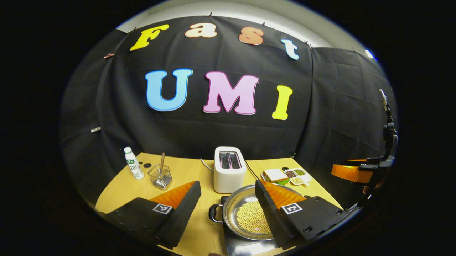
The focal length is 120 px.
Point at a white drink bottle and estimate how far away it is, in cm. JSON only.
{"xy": [140, 174], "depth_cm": 40.9}
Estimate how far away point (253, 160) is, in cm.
71.7
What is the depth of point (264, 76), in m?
0.724
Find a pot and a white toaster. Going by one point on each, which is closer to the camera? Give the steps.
Pot: at (243, 196), depth ≈ 31.9 cm
White toaster: at (230, 169), depth ≈ 40.5 cm
Compare the depths: 31.9 < 40.5
Answer: pot
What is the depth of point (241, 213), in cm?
25.4
